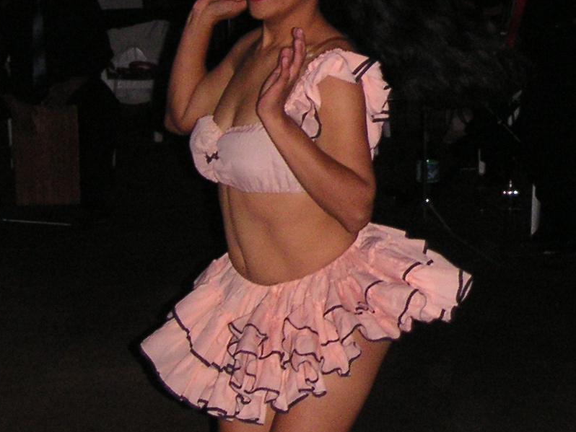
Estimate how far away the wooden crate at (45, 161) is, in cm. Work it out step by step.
Edge pixels: (44, 106), (44, 206)
True size ~ 35.8 cm
Apparent size = 206 - 106 = 100 px
Focal length ~ 1480 px
Depth = focal length * true size / apparent size = 1480 * 35.8 / 100 = 529.8 cm
